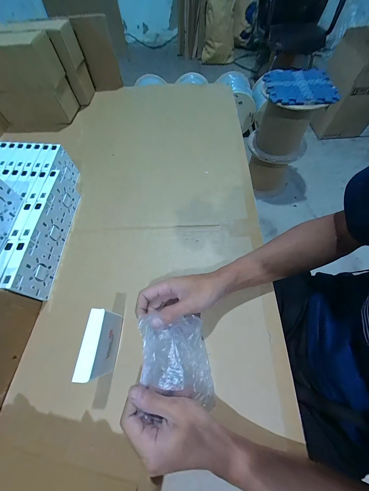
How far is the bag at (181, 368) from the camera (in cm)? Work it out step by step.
Edges: (195, 315), (195, 400)
Real size: about 12.0 cm
Size in the image = 400 - 315 = 85 px
Focal length: about 190 px
Distance from the camera = focal length * real size / size in the image = 190 * 12.0 / 85 = 26.8 cm
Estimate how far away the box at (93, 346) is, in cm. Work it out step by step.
Edges: (103, 308), (83, 383)
Real size: about 11.6 cm
Size in the image = sqrt((103 - 83)^2 + (383 - 308)^2) = 78 px
Distance from the camera = focal length * real size / size in the image = 190 * 11.6 / 78 = 28.3 cm
